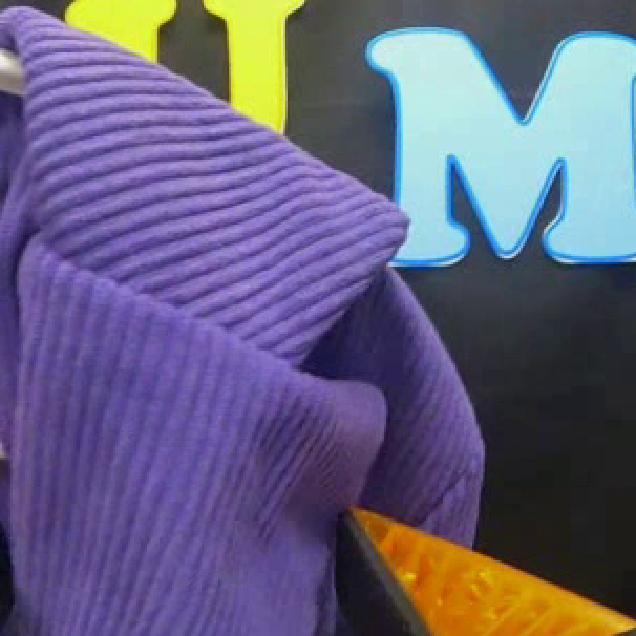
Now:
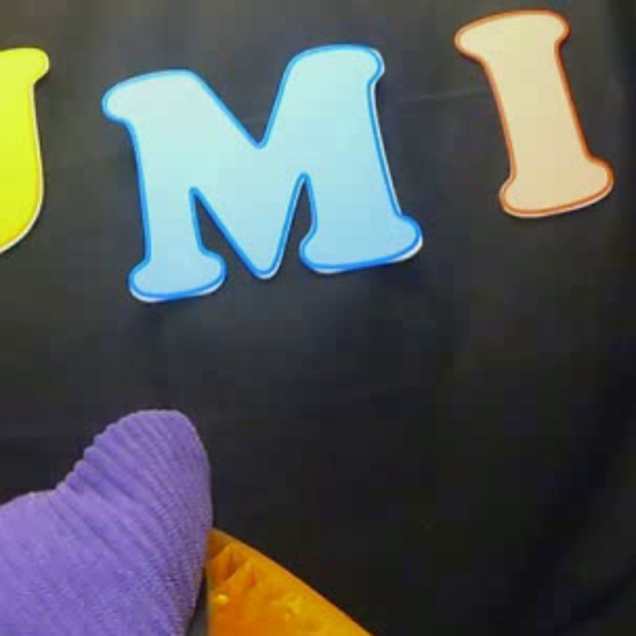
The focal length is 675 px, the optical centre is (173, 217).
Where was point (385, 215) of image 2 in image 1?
[628, 213]
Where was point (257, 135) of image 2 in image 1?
[521, 111]
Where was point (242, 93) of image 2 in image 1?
[509, 64]
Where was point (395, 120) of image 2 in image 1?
out of view
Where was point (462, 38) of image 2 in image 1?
out of view
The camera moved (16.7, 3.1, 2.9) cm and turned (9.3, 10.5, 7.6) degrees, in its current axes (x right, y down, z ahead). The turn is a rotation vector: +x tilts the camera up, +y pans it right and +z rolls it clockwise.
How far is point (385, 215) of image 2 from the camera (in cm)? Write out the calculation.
Match in image 1: (628, 213)
Lens distortion: too large to triangulate
Depth by eye ≈ 70.8 cm
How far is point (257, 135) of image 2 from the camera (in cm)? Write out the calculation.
Match in image 1: (521, 111)
Lens distortion: too large to triangulate
Depth by eye ≈ 73.1 cm
